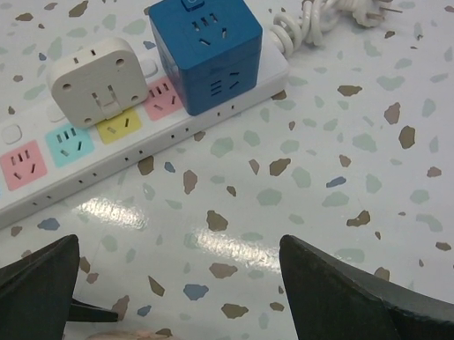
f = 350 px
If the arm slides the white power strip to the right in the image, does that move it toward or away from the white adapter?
toward
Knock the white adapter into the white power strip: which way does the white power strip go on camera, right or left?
left
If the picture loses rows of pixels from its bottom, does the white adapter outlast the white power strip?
yes
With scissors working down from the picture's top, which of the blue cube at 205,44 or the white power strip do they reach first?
the blue cube
